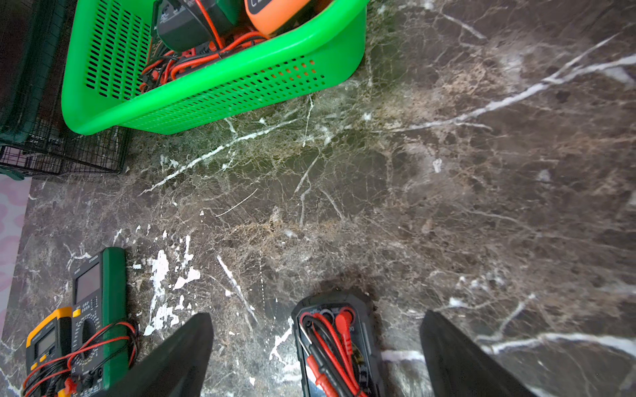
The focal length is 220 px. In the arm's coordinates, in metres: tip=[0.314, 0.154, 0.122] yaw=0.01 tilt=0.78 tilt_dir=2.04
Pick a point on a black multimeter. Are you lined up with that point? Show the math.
Black multimeter: pixel (368, 331)
Spot straight below the gripper: (362, 292)
Error right in the picture ≈ 0.006 m
Error up in the picture ≈ -0.023 m
Picture right, in the arm's axes = (cos(yaw), sin(yaw)) = (cos(0.01), sin(0.01)) = (1.000, 0.010)
Picture up, in the arm's axes = (-sin(yaw), cos(yaw)) = (-0.010, 1.000)
Move = error right × picture right + error up × picture up = 0.006 × (1.000, 0.010) + (-0.023) × (-0.010, 1.000) = (0.006, -0.023) m
Target = tip + move = (0.314, 0.154) + (0.006, -0.023) = (0.320, 0.131) m
Distance to move = √(0.006² + (-0.023)²) = 0.024 m
Lined up (within 0.02 m)? 0.024 ≥ 0.02, so no
